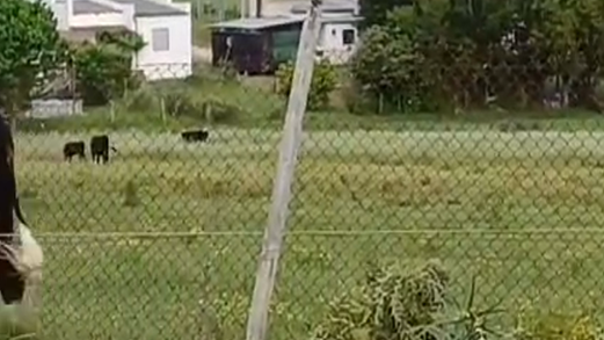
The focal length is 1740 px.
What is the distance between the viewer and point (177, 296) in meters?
11.0

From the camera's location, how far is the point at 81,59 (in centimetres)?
4650

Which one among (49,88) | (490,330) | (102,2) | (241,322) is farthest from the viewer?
(102,2)

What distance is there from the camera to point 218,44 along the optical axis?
7288 centimetres

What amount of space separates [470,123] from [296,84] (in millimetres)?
1476

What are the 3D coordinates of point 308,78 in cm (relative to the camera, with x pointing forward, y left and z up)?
(738, -3, 39)

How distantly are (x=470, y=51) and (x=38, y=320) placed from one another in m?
2.67

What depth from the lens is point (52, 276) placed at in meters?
11.9

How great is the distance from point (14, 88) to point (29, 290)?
2081 centimetres

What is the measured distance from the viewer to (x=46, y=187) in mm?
20561

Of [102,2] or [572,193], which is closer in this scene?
[572,193]

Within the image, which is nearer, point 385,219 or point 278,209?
point 278,209

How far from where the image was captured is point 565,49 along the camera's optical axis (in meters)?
16.2

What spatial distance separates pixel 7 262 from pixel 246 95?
21.4 metres

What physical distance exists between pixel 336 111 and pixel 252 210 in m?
2.10

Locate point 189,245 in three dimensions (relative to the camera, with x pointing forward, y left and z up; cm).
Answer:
(1447, 94, -63)

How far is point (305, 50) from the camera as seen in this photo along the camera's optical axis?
24.1 ft

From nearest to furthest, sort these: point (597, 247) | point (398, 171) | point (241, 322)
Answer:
point (241, 322) → point (597, 247) → point (398, 171)

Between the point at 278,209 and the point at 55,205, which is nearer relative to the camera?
the point at 278,209

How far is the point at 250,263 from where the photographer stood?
1275cm

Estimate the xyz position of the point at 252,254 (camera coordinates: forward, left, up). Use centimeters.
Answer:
(1354, 39, -66)

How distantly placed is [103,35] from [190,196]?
42064mm

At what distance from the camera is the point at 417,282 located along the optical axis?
7.44m
